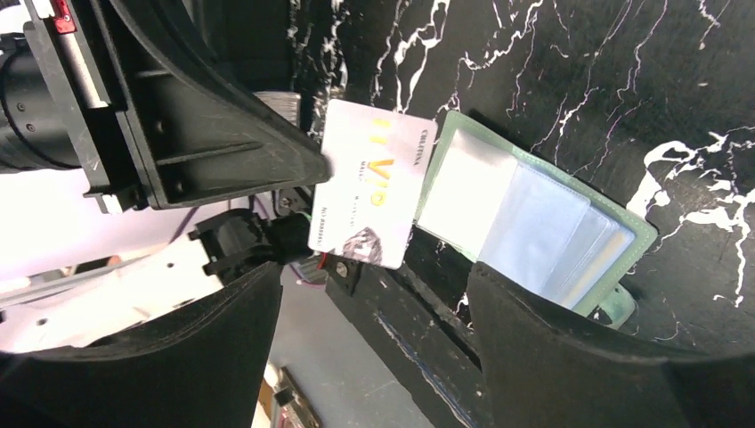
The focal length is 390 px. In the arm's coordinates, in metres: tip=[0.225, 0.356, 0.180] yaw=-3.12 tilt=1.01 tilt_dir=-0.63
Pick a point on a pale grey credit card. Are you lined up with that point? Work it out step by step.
Pale grey credit card: pixel (378, 140)
Going straight down, the gripper lands at: (563, 198)
Offset right in the picture ≈ -0.043 m
Offset up in the picture ≈ 0.041 m
Picture right, in the arm's axes = (cos(yaw), sin(yaw)) = (cos(-3.12), sin(-3.12)) = (-1.000, -0.022)
Picture up, in the arm's axes = (-sin(yaw), cos(yaw)) = (0.022, -1.000)
Move = offset right · picture right + offset up · picture up = -0.043 · (-1.000, -0.022) + 0.041 · (0.022, -1.000) = (0.044, -0.040) m
Goal = tip + move = (0.225, 0.356) + (0.044, -0.040) = (0.269, 0.316) m
Length of the move = √(0.044² + (-0.040)²) = 0.059 m
Lined up (within 0.02 m)? 0.059 ≥ 0.02, so no
